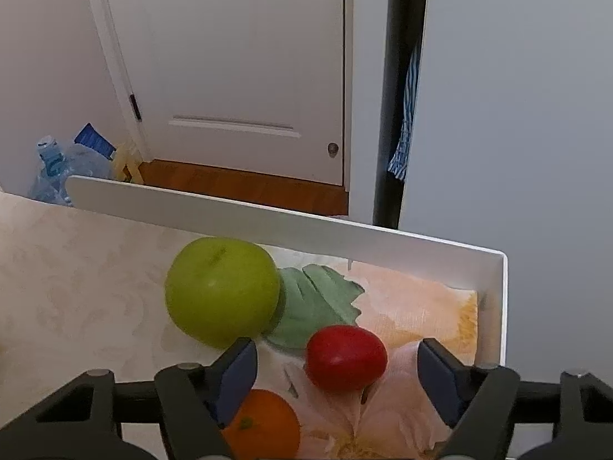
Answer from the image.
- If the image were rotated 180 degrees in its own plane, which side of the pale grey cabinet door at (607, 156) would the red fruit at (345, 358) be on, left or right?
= right
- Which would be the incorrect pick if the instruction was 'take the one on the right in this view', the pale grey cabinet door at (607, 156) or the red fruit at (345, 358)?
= the red fruit
